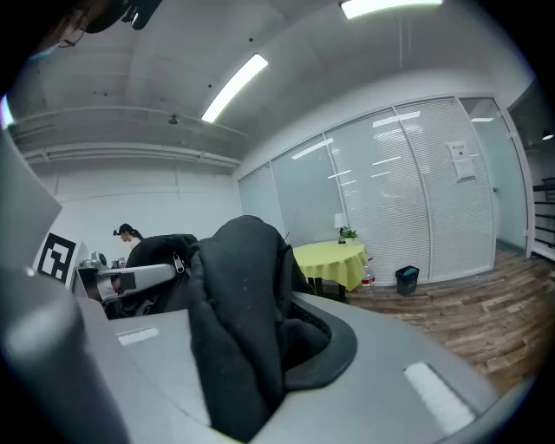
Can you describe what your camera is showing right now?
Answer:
I see a piece of black fabric lying on a grey surface in an office-like room, with a person in the background on the left, a round table with a yellow-green cloth, a dark bin and glass partitions with blinds.
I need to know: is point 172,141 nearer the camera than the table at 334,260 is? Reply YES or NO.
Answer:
NO
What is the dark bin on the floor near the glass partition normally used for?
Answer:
It is normally used for holding rubbish.
